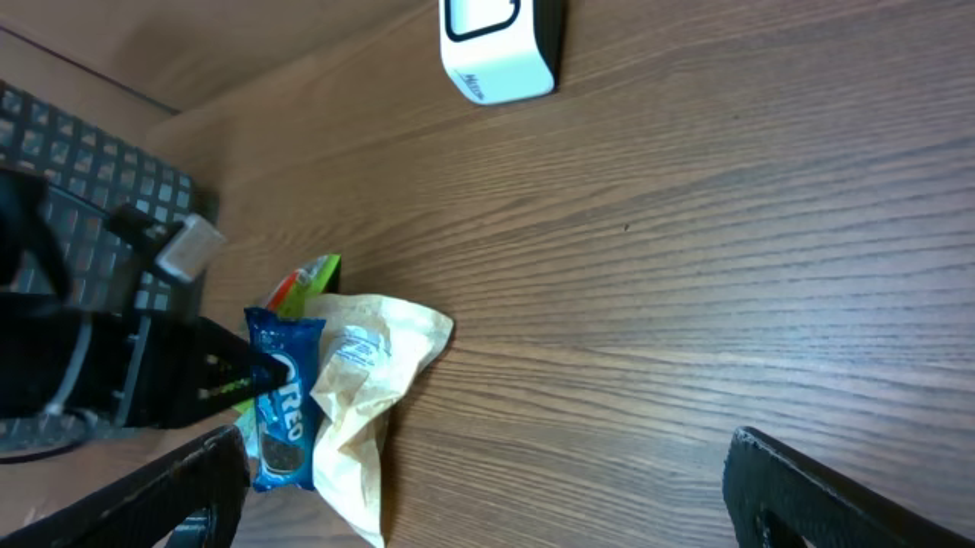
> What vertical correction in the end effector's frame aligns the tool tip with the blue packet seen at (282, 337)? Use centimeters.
12.9 centimeters down.
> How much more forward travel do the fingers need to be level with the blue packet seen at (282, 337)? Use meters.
0.246 meters.
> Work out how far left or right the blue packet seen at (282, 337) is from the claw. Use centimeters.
15.3 centimeters to the left.
